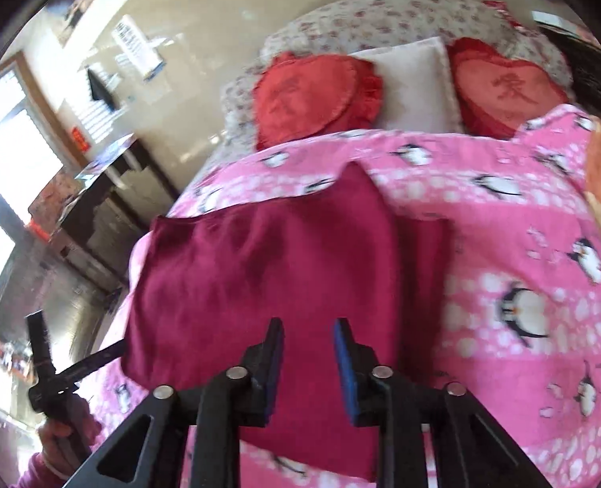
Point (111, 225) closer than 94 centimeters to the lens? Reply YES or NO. NO
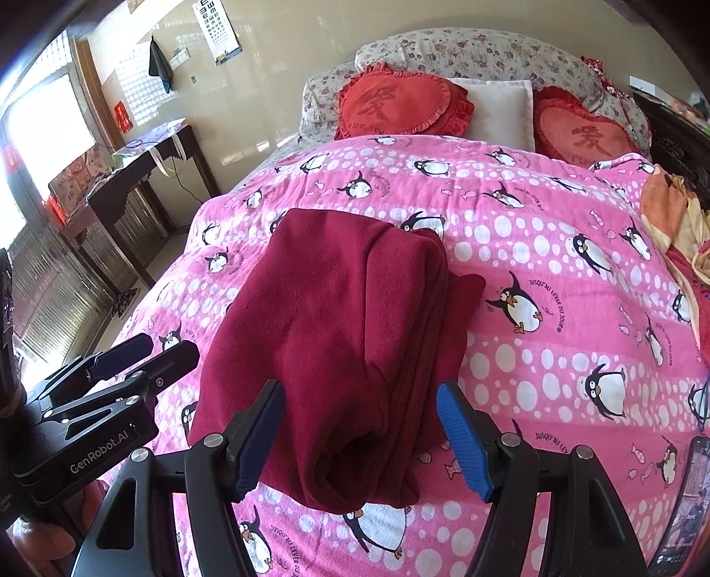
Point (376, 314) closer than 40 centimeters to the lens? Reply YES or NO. YES
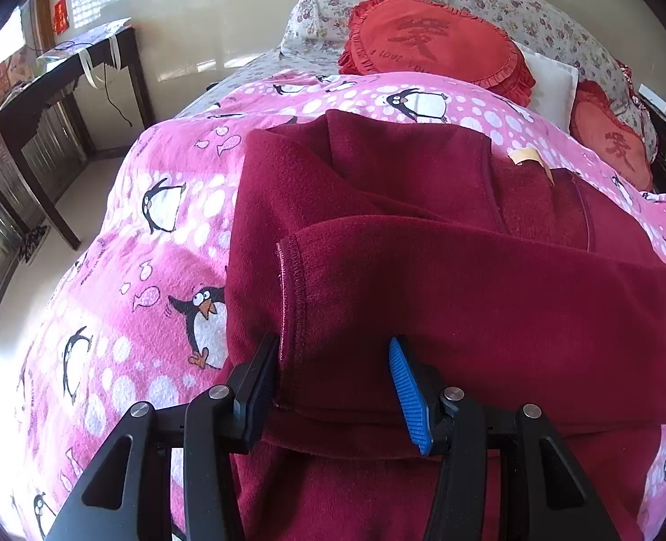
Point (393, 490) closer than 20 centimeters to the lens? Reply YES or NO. YES
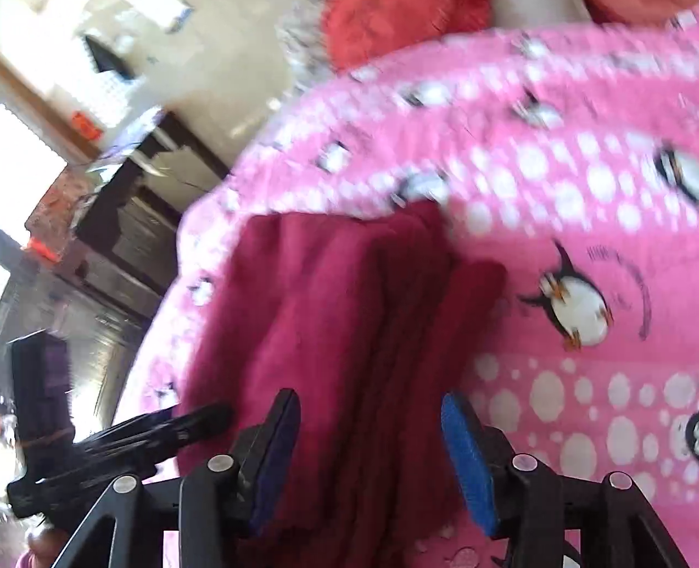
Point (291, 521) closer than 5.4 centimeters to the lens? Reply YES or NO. NO
